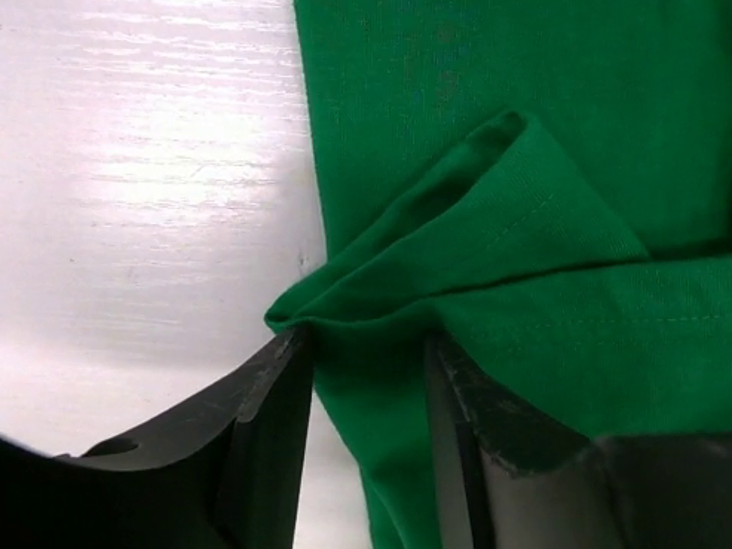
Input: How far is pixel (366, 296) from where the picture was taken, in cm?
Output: 13.5
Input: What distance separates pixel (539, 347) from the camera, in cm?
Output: 13.6
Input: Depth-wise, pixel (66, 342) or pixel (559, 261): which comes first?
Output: pixel (559, 261)
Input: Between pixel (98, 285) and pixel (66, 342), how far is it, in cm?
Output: 2.1
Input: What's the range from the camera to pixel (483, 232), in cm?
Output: 12.7
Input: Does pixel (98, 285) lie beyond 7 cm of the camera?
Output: Yes
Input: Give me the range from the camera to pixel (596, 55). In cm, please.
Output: 11.4
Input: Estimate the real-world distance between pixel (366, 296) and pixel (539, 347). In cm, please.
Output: 4.3
